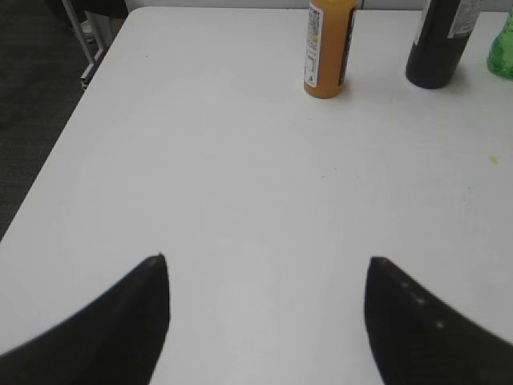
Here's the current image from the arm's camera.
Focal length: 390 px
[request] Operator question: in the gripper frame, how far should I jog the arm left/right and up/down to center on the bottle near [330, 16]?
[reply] Right by 7.0 centimeters; up by 8.9 centimeters.
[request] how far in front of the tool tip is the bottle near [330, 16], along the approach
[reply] 34.5 centimeters.
